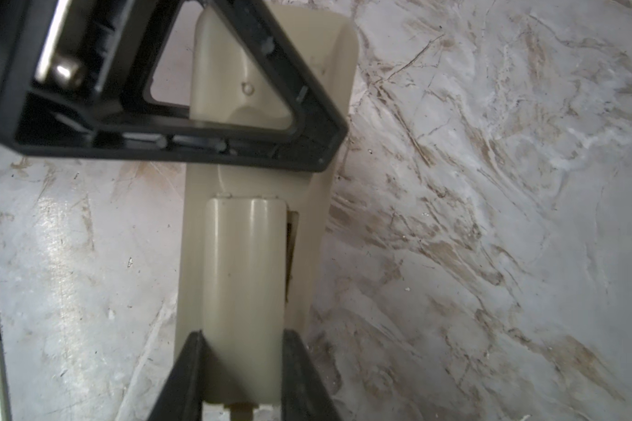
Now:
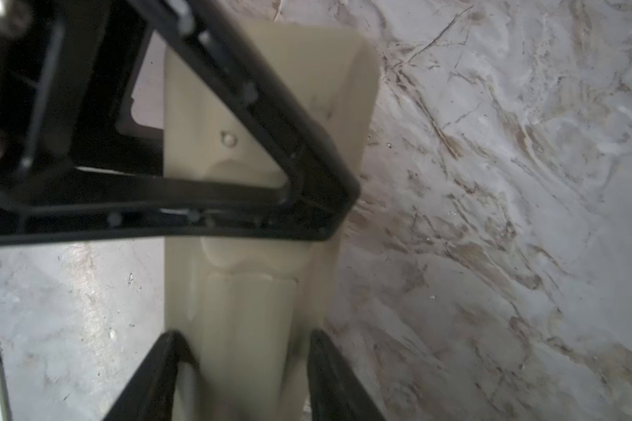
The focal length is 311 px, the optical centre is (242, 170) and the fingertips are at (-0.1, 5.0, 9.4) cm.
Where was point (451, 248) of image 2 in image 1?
[424, 245]
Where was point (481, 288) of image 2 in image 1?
[450, 282]
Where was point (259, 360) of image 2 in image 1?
[256, 289]
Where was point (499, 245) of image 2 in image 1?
[466, 245]
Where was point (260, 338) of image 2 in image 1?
[261, 264]
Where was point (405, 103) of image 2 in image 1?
[385, 115]
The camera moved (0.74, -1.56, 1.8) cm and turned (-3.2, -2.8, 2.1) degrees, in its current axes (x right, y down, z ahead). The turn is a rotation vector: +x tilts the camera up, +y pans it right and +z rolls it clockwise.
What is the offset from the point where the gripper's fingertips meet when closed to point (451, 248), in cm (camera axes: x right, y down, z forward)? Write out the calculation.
In image 1: (424, 245)
Lens distortion: small
Corrected for the turn = (424, 245) rotated by (3.2, 2.8, -2.1) degrees = (445, 222)
Parallax in y = 222 - 248 = -26 px
Pixels from centre = 222 - 170 = 52 px
Depth = (focal length * move down - pixels from centre * move ahead) / parallax = (311 * (-1.56) - 52 * 1.8) / (-26) = (-485.16 - 93.6) / (-26) = -578.76 / (-26) = 22.3 cm
Right of the camera ~ 15.0 cm
Down from the camera ~ 5.2 cm
Offset = (right, down, depth) - fingertips = (15.0, 5.2, 22.3) - (-0.1, 5.0, 9.4) = (15.1, 0.2, 12.9) cm
Between the fingers? no
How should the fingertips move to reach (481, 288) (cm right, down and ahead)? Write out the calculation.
In image 1: (450, 282)
Lens distortion: small
Corrected for the turn = (450, 282) rotated by (3.2, 2.8, -2.1) degrees = (472, 258)
Parallax in y = 258 - 288 = -30 px
Pixels from centre = 258 - 170 = 88 px
Depth = (focal length * move down - pixels from centre * move ahead) / parallax = (311 * (-1.56) - 88 * 1.8) / (-30) = (-485.16 - 158.4) / (-30) = -643.56 / (-30) = 21.5 cm
Right of the camera ~ 16.6 cm
Down from the camera ~ 7.6 cm
Offset = (right, down, depth) - fingertips = (16.6, 7.6, 21.5) - (-0.1, 5.0, 9.4) = (16.7, 2.6, 12.1) cm
Between the fingers? no
